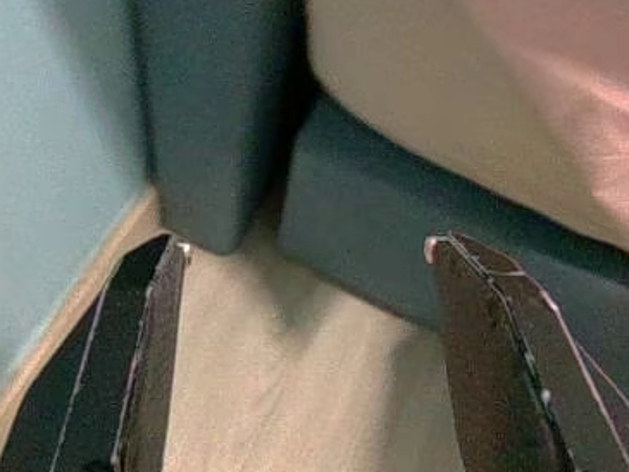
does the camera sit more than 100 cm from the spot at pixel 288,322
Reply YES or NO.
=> NO
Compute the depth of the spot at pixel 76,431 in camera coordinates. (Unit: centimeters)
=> 7.0 cm
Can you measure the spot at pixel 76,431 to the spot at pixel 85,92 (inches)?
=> 16.5 in
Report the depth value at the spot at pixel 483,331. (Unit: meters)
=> 0.091 m
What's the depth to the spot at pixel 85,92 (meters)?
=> 0.451 m
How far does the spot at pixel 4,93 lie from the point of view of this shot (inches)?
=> 14.7 in
